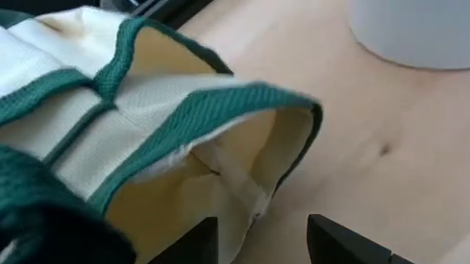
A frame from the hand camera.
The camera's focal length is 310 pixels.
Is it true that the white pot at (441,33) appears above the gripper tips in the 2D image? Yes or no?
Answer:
Yes
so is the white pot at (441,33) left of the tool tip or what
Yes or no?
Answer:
No
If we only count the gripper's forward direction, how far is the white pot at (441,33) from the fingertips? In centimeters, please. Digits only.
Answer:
3.0
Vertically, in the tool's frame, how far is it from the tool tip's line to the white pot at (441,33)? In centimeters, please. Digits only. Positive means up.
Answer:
6.5
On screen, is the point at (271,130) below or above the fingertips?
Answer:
Above
